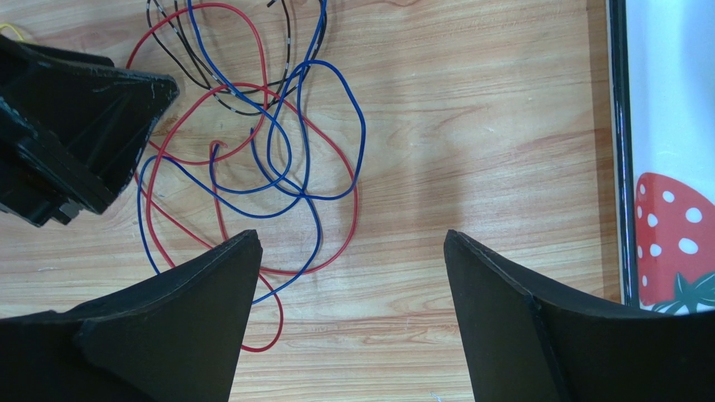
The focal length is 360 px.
Suppose you drive the end effector forward by 6.3 centimetres. Would you still come up short of the strawberry-print tray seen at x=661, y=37? Answer yes or no.
=> yes
How far laterally do the gripper fingers have to travel to be aligned with the strawberry-print tray? No need to be exact. Answer in a sentence.
=> The lateral offset of the strawberry-print tray from the gripper fingertips is 15 centimetres right.
